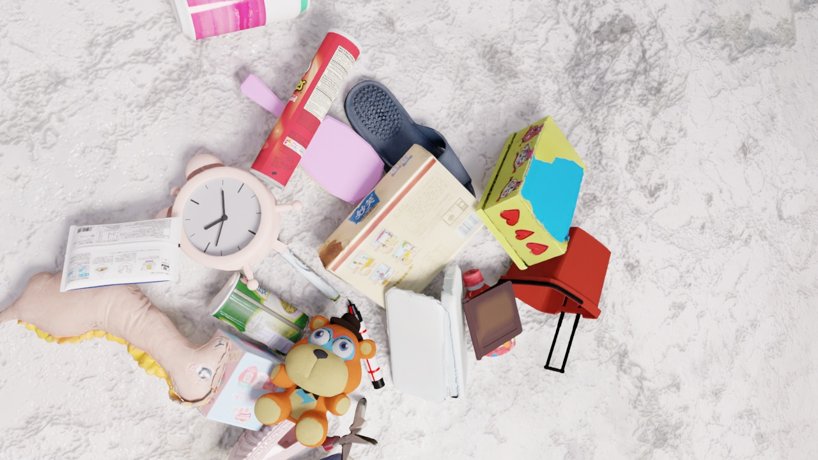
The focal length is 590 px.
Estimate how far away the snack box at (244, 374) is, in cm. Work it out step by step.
Opposite edges: (249, 341), (227, 424)
Real span across the line of sight ~ 11.4 cm
Span in pixels = sqrt((249 - 227)**2 + (424 - 341)**2) = 86 px
Distance = focal length * real span / span in pixels = 590 * 11.4 / 86 = 78.2 cm
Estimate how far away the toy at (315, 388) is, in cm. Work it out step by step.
Opposite edges: (357, 319), (295, 437)
Real span across the line of sight ~ 17.2 cm
Span in pixels = sqrt((357 - 295)**2 + (437 - 319)**2) = 133 px
Distance = focal length * real span / span in pixels = 590 * 17.2 / 133 = 76.3 cm
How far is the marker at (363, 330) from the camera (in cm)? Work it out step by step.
Opposite edges: (349, 299), (377, 389)
Real span across the line of sight ~ 14.3 cm
Span in pixels = sqrt((377 - 349)**2 + (389 - 299)**2) = 94 px
Distance = focal length * real span / span in pixels = 590 * 14.3 / 94 = 89.8 cm
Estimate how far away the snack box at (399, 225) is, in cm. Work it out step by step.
Opposite edges: (452, 174), (350, 285)
Real span across the line of sight ~ 21.4 cm
Span in pixels = sqrt((452 - 350)**2 + (285 - 174)**2) = 151 px
Distance = focal length * real span / span in pixels = 590 * 21.4 / 151 = 83.6 cm
